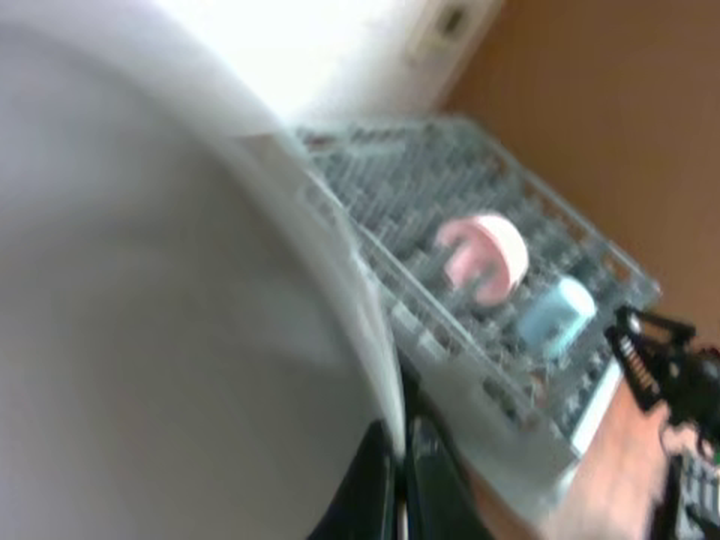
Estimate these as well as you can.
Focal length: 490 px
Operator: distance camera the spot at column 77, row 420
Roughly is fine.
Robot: 14 cm from the camera.
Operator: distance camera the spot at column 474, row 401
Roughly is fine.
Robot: 47 cm from the camera.
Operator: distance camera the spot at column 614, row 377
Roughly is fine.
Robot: 63 cm from the camera.
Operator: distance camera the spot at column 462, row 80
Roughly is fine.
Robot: 98 cm from the camera.
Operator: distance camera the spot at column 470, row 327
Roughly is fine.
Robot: 59 cm from the camera.
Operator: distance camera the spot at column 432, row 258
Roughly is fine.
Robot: 61 cm from the camera.
